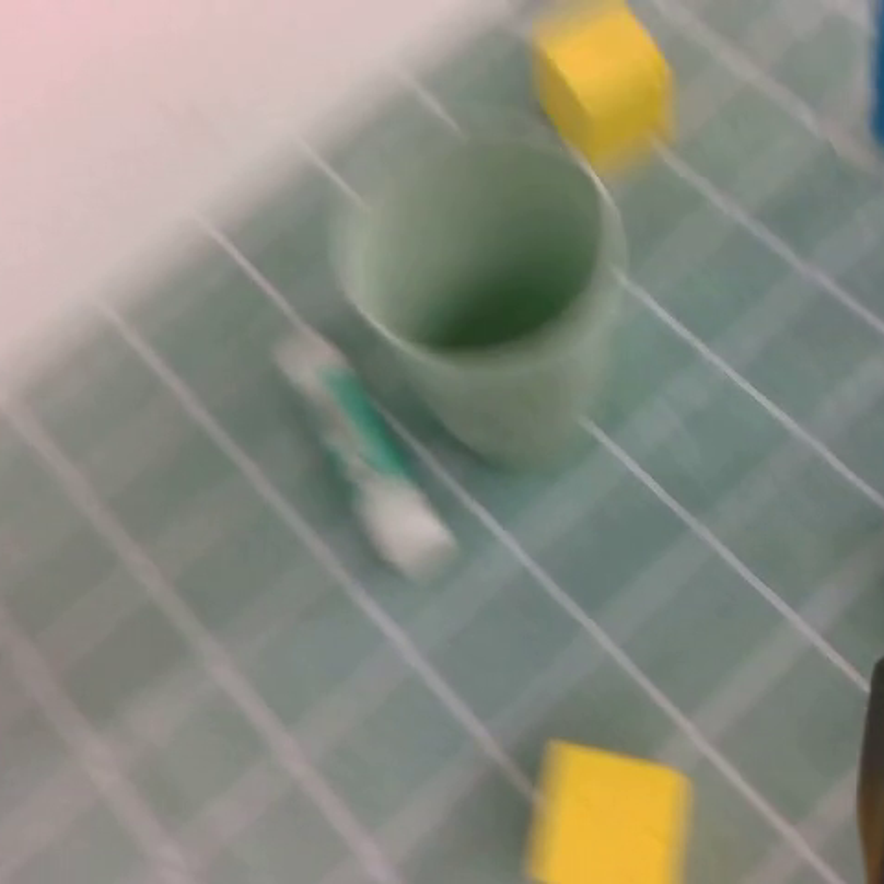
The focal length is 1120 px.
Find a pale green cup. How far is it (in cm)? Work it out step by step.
Location: (481, 262)
Edge pixels: (420, 167), (594, 401)
Apparent size = √((594 - 420)² + (401 - 167)²) = 292 px
True size ≈ 8.9 cm
Depth = focal length · true size / apparent size = 1120 · 8.9 / 292 = 34.1 cm
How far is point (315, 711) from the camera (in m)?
0.361
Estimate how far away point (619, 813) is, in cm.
30.2
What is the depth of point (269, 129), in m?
0.421
